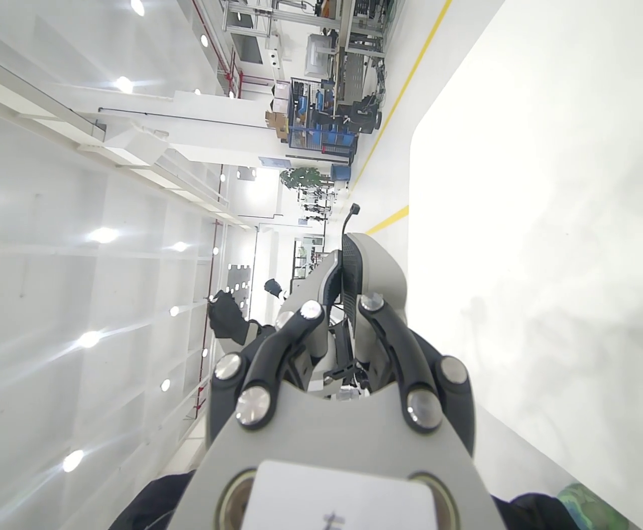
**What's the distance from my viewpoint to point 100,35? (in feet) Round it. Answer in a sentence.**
In camera coordinates, point 100,35 has a depth of 13 ft.

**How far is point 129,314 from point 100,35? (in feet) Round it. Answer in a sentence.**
From point 129,314 to point 100,35 it is 17 ft.

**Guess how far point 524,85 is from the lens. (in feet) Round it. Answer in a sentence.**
From the viewpoint of this photo, point 524,85 is 1 ft away.

